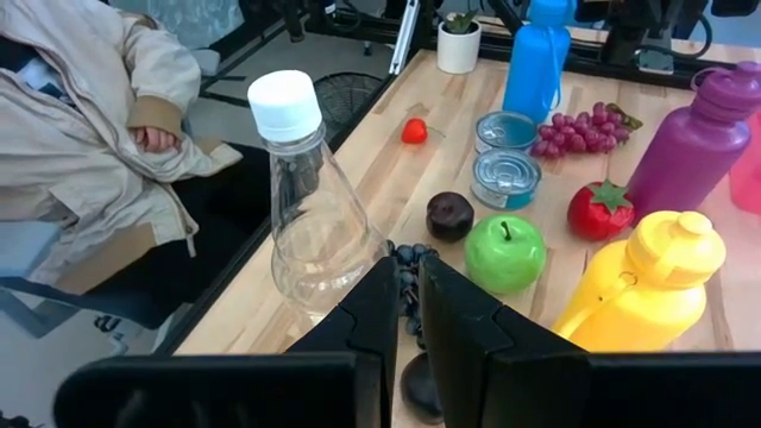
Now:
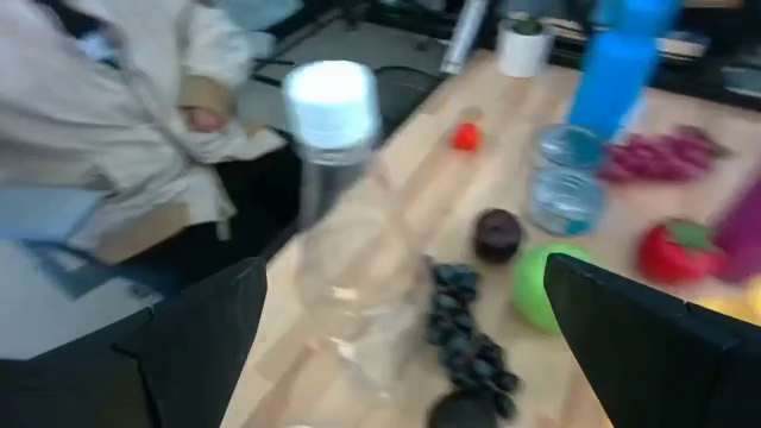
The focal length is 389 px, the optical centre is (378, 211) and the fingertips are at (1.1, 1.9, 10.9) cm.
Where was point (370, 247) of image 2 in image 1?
[332, 228]
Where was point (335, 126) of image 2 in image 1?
[290, 123]
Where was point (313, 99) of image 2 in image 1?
[271, 103]
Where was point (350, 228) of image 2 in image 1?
[314, 214]
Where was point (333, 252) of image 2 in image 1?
[302, 236]
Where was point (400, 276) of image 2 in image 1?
[358, 249]
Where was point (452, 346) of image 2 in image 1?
[416, 316]
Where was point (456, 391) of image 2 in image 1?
[421, 354]
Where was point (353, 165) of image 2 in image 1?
[308, 154]
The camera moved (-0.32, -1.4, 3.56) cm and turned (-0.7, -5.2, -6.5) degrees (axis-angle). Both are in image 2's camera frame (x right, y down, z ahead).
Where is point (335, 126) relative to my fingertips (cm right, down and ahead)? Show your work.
In image 1: (290, 123)
Lens distortion: small
Without the rotation = (290, 123) rotated by (0.7, 5.2, 6.5) degrees = (337, 112)
Parallax in y = 112 − 126 = -14 px
Pixels from centre = 112 − 211 = -99 px
Depth = (focal length × move down − pixels from centre × move ahead) ÷ parallax = (389 × (-1.4) − (-99) × 3.56) ÷ (-14) = (-544.6 − (-352.44)) ÷ (-14) = -192.16 ÷ (-14) = 13.7 cm
Right of the camera = (x − centre x) × depth ÷ focal length = (335 − 378) × 13.7 ÷ 389 = -1.5 cm
Down from the camera = (y − centre y) × depth ÷ focal length = (126 − 211) × 13.7 ÷ 389 = -3.0 cm
Offset = (right, down, depth) − fingertips = (-1.5, -3.0, 13.7) − (1.1, 1.9, 10.9) = (-2.6, -4.9, 2.8) cm
Is that point where the fingertips would close? no
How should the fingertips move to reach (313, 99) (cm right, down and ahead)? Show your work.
In image 1: (271, 103)
Lens distortion: small
Without the rotation = (271, 103) rotated by (0.7, 5.2, 6.5) degrees = (321, 91)
Parallax in x = 321 − 313 = 8 px, too small to triangulate
Depth by eye ≈ 13.4 cm
Right of the camera = (x − centre x) × depth ÷ focal length = (313 − 378) × 13.4 ÷ 389 = -2.2 cm
Down from the camera = (y − centre y) × depth ÷ focal length = (99 − 211) × 13.4 ÷ 389 = -3.9 cm
Offset = (right, down, depth) − fingertips = (-2.2, -3.9, 13.4) − (1.1, 1.9, 10.9) = (-3.3, -5.8, 2.5) cm
Is that point where the fingertips would close? no
